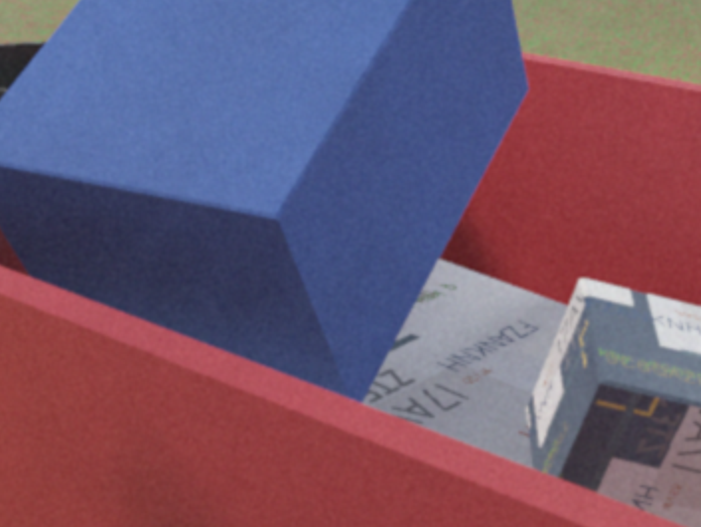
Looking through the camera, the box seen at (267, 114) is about thirty-four centimetres away.
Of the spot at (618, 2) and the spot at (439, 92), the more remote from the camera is the spot at (618, 2).
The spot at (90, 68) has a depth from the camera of thirty-seven centimetres.
